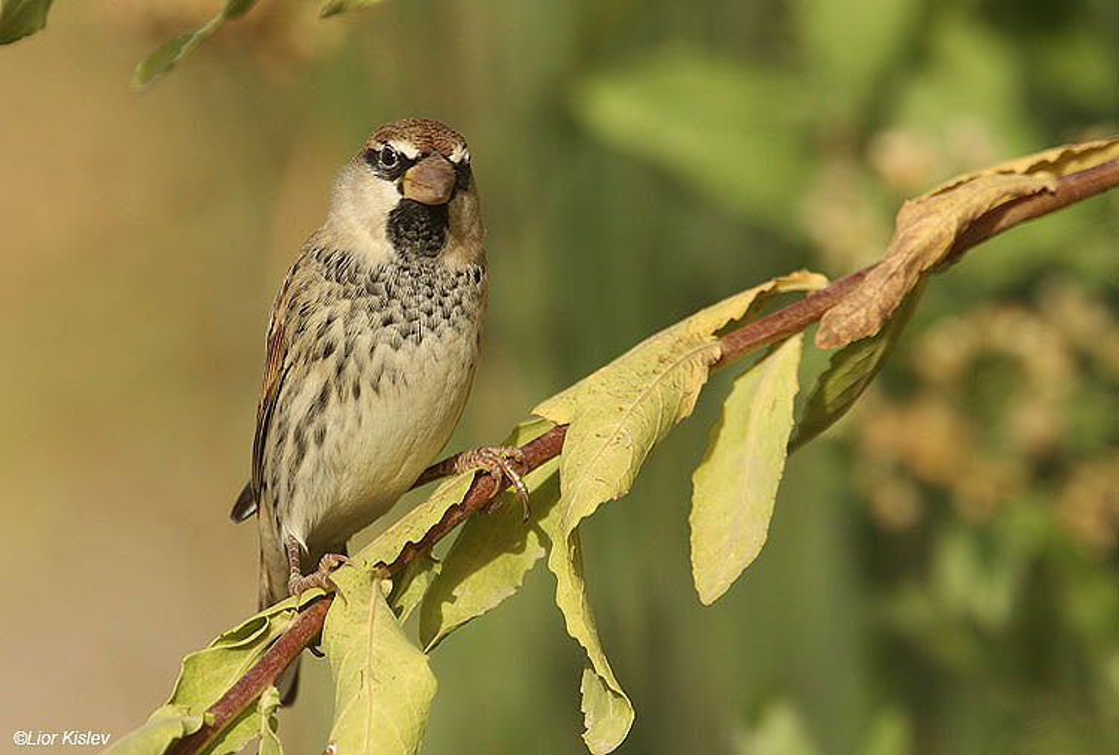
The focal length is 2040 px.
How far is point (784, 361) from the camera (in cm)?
37.9
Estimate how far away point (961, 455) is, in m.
0.500
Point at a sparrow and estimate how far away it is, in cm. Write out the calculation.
Pixel: (369, 357)
Edge pixels: (284, 697), (440, 124)
Apparent size = √((440 − 284)² + (697 − 124)²) = 594 px
Actual size ≈ 14.2 cm
Distance = focal length × actual size ÷ apparent size = 2040 × 14.2 ÷ 594 = 48.8 cm
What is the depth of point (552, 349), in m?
0.641
